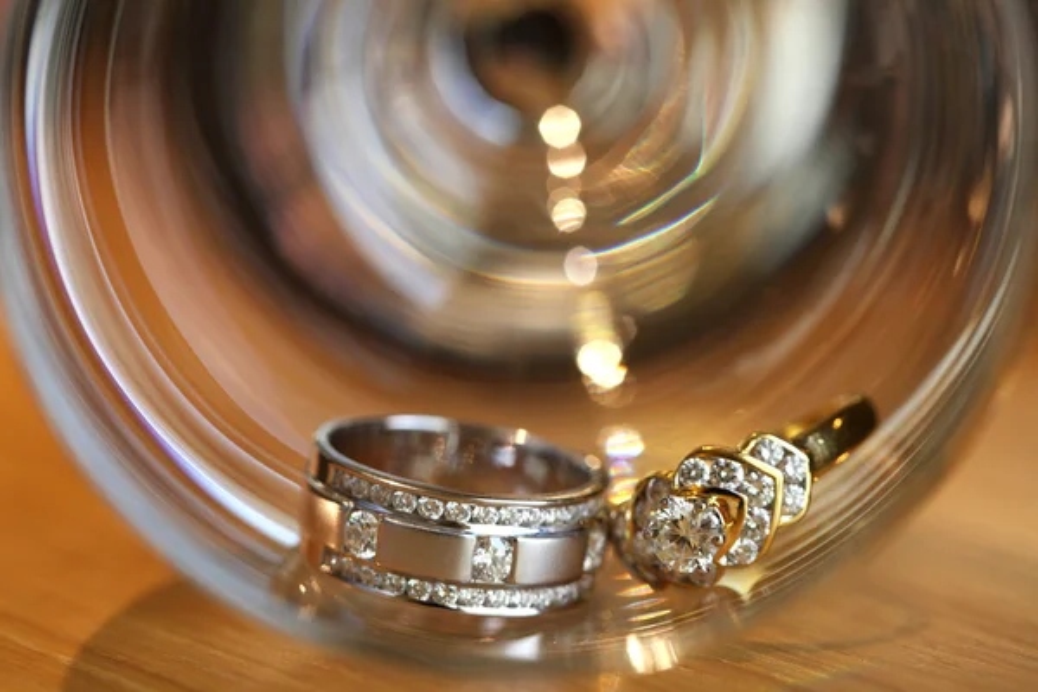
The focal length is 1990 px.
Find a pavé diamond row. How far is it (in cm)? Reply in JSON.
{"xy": [462, 507], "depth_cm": 14.3}
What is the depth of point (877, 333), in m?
0.162
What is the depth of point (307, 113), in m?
0.190
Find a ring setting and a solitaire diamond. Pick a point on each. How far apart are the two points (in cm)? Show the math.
Ring setting: at (454, 516), depth ≈ 14.4 cm
Solitaire diamond: at (684, 535), depth ≈ 14.7 cm
Offset in the image plane ≈ 1.7 cm
Depth offset = 14.7 - 14.4 = 0.3 cm
Total distance = √(offset in the image plane² + depth offset²) = √(1.7² + 0.3²) = 1.7 cm
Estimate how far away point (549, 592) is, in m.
0.147
